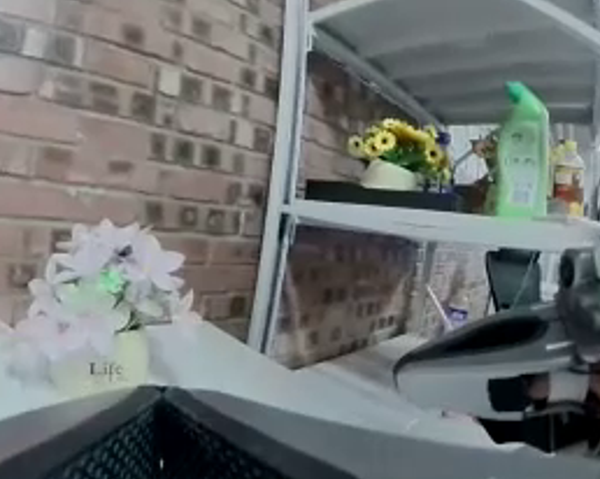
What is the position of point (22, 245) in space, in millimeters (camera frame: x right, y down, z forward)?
(-390, 15, 393)

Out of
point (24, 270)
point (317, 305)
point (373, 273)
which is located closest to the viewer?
point (24, 270)

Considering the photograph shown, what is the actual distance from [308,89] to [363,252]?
0.528 meters

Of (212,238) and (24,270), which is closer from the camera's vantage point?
(24,270)

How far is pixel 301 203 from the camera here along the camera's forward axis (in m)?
0.709

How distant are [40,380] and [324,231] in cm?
75.8

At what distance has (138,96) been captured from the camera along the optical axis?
0.506 metres

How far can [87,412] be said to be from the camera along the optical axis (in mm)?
81

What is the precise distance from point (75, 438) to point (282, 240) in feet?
2.220

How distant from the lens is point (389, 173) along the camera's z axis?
2.410 ft

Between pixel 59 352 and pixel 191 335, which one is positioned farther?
pixel 191 335

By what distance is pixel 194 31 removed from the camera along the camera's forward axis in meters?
0.574

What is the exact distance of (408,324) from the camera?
1.541 meters

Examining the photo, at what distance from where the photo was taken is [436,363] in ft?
0.676

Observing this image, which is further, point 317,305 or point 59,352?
point 317,305

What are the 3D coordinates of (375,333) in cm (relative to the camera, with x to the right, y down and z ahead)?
(27.6, 33.0, 131.0)

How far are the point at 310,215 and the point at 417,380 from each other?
1.621 ft

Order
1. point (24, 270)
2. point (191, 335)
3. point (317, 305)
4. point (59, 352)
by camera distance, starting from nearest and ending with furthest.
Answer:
point (59, 352), point (191, 335), point (24, 270), point (317, 305)

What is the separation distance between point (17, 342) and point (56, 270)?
0.285 ft

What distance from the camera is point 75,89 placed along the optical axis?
421 millimetres

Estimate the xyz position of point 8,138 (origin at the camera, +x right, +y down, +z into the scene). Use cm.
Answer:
(-39.1, -14.3, 35.3)

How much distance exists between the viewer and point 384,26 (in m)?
0.757

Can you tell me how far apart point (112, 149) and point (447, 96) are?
1.062 metres
